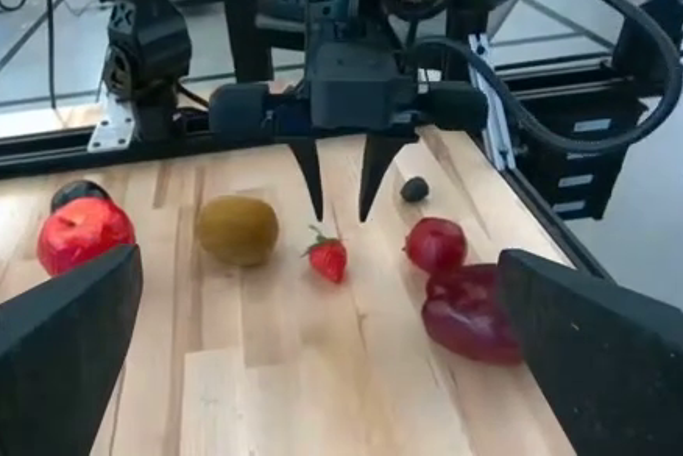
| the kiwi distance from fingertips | 32 cm. |
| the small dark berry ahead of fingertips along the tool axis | 36 cm. |
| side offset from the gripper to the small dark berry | 12 cm right. |
